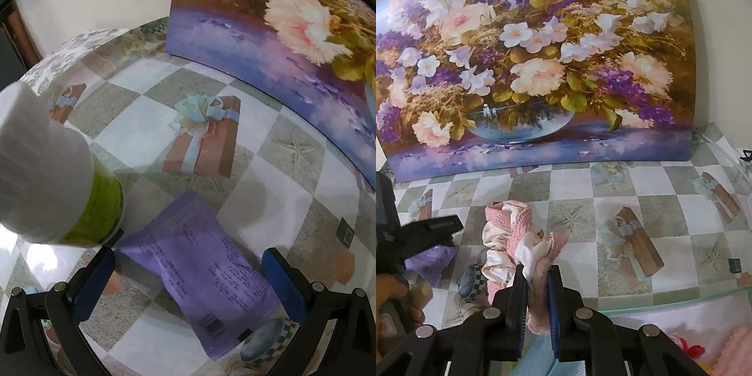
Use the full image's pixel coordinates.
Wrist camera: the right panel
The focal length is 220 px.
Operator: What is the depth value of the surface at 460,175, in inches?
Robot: 14.8 in
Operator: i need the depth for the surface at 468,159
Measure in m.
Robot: 0.362 m
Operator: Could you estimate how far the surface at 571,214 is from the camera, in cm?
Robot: 28.8 cm
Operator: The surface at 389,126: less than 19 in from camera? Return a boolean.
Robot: true
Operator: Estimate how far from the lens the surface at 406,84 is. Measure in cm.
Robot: 27.3 cm
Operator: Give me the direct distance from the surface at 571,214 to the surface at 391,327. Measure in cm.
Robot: 24.2 cm
